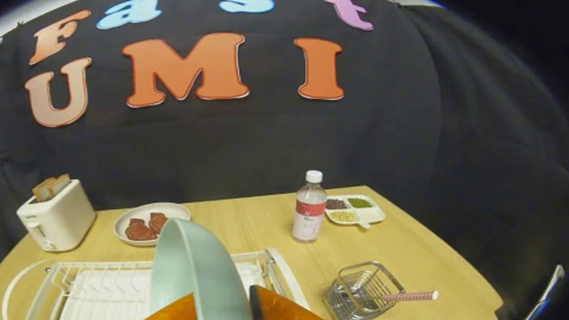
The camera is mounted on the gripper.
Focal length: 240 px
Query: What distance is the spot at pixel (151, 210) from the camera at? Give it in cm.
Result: About 57.0 cm.
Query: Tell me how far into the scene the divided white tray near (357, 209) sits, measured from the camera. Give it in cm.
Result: Its depth is about 61.8 cm.
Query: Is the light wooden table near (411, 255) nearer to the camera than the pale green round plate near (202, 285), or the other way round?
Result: The closer one is the pale green round plate.
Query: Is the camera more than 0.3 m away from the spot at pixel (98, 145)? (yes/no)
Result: Yes
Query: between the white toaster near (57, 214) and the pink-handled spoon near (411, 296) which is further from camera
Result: The more distant is the white toaster.
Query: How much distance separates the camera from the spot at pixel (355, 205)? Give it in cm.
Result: That's 63.6 cm.
